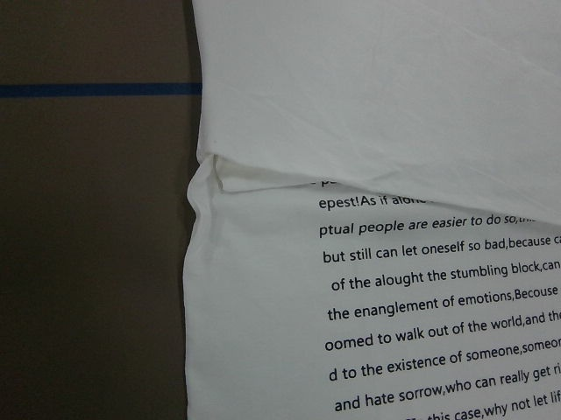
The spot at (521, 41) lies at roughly 39.7 centimetres from the camera.
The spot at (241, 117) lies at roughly 32.7 centimetres from the camera.
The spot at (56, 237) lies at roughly 28.8 centimetres from the camera.
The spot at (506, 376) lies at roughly 33.8 centimetres from the camera.
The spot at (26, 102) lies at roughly 29.7 centimetres from the camera.
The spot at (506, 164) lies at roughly 37.0 centimetres from the camera.
